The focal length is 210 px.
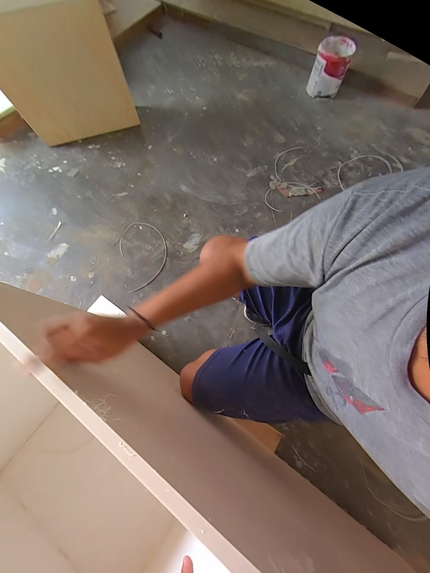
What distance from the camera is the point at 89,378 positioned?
0.321m

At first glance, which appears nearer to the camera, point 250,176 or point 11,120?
point 250,176

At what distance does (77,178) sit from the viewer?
1.107 m

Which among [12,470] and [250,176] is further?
[250,176]

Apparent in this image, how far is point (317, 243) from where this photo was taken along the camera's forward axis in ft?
0.849

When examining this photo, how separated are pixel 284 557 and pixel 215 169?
124.4cm

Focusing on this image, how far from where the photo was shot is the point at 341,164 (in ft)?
3.612

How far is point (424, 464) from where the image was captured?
187 millimetres

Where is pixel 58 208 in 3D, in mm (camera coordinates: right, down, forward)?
(-770, -384, 1045)

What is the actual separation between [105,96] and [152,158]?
41.5 cm

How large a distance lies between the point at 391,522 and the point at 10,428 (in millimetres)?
1243

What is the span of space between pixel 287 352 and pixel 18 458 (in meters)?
0.946

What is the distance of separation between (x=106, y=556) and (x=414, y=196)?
113.7 cm

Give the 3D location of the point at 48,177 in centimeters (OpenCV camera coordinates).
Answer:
(-86.9, -56.9, 110.8)

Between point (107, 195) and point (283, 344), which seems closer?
point (283, 344)

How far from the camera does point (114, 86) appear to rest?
1073mm

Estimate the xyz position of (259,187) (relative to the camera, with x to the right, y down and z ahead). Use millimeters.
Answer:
(218, -490, 1047)

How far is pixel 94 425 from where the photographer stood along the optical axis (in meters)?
0.254

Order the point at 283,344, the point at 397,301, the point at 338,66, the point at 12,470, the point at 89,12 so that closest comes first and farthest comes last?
the point at 397,301
the point at 283,344
the point at 12,470
the point at 89,12
the point at 338,66

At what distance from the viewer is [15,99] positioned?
3.355 feet

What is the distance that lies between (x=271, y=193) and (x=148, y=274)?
0.700 meters

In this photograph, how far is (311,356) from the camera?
0.411m

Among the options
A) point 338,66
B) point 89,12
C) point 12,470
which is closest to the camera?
point 12,470
